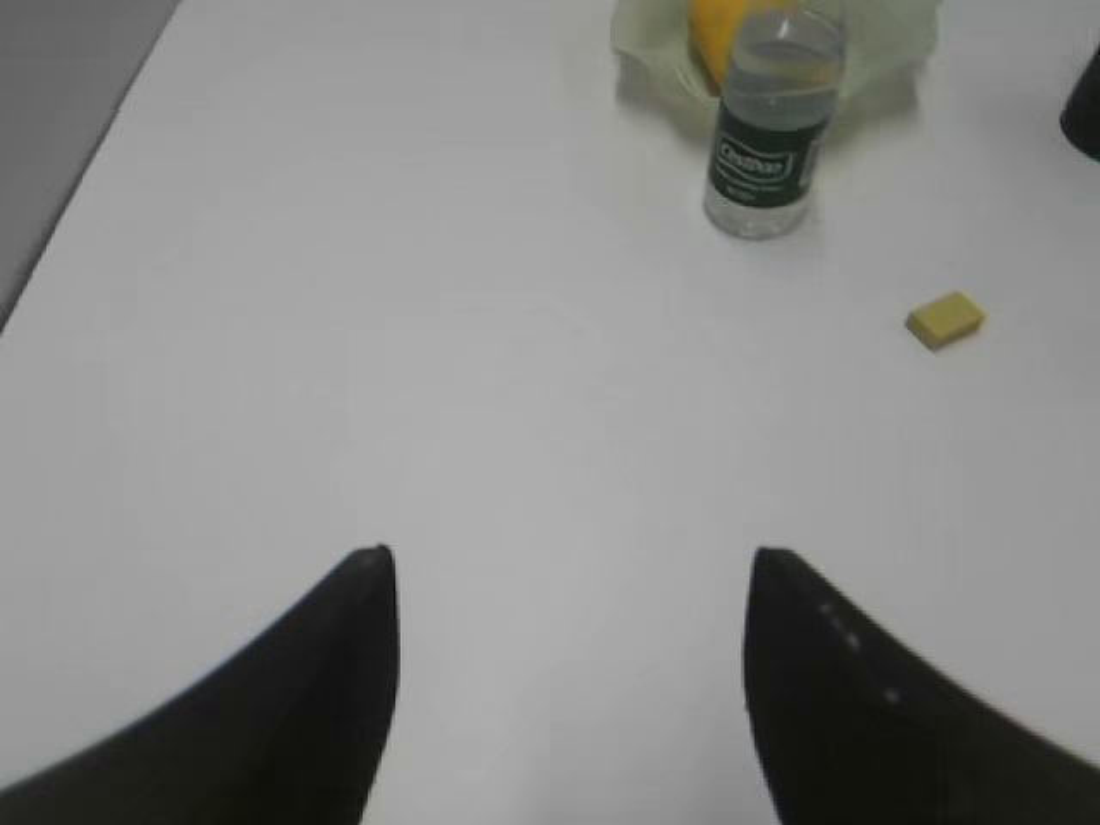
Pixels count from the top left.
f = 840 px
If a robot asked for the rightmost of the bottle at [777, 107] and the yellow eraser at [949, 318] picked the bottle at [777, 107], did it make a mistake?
yes
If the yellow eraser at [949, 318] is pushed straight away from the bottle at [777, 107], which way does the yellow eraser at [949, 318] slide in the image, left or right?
right
